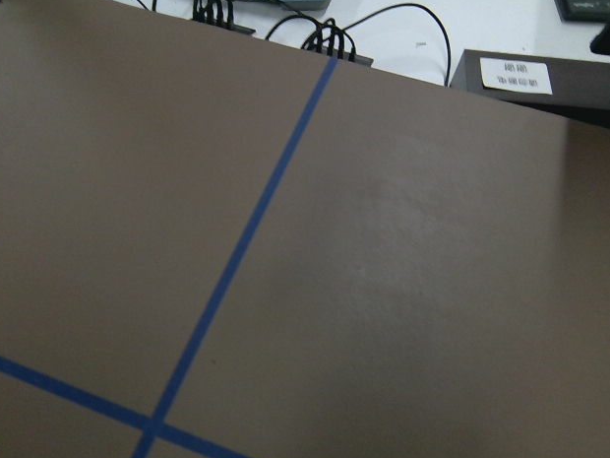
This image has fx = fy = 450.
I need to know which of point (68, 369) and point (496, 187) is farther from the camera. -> point (496, 187)
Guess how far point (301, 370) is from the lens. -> approx. 0.34 metres
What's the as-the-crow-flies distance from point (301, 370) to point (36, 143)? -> approx. 0.33 metres
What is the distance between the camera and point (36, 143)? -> approx. 0.44 metres
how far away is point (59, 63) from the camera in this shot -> approx. 0.49 metres
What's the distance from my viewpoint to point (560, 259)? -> approx. 0.39 metres
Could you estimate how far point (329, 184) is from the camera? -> approx. 0.42 metres
